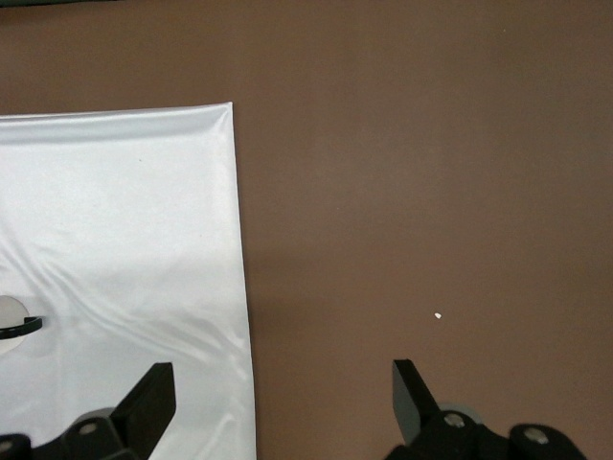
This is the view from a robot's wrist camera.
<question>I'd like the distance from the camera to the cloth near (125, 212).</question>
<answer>57.6 cm</answer>
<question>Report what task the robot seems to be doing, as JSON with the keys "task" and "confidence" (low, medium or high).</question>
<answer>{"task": "handling or arranging a piece of fabric", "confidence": "low"}</answer>
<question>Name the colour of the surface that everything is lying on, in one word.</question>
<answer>Brown</answer>
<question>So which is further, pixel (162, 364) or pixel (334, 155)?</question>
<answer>pixel (334, 155)</answer>
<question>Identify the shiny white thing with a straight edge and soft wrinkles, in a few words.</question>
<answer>A piece of satiny fabric</answer>
